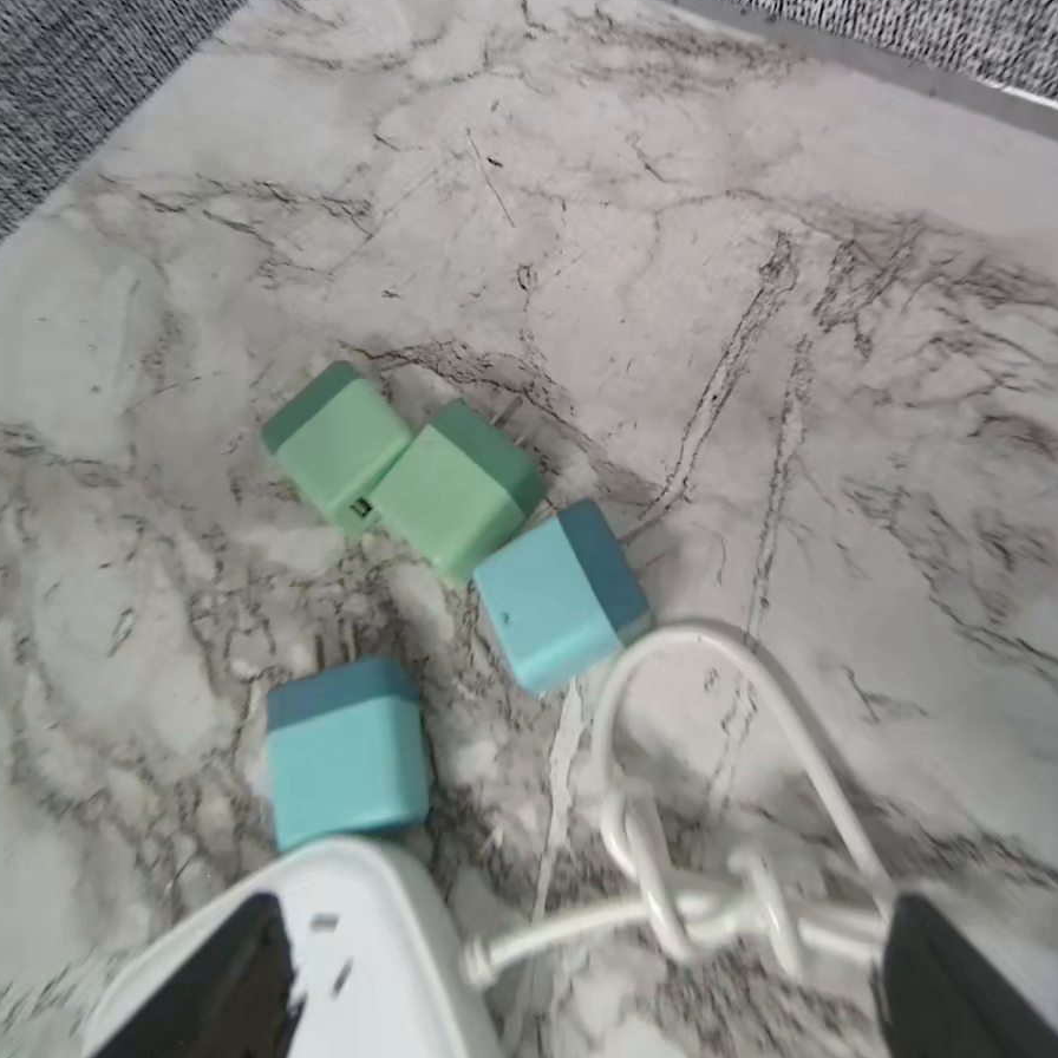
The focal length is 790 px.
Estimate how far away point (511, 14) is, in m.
0.404
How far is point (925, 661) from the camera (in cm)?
24.4
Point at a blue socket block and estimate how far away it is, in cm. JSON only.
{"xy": [347, 764], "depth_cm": 23.4}
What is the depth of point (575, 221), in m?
0.341
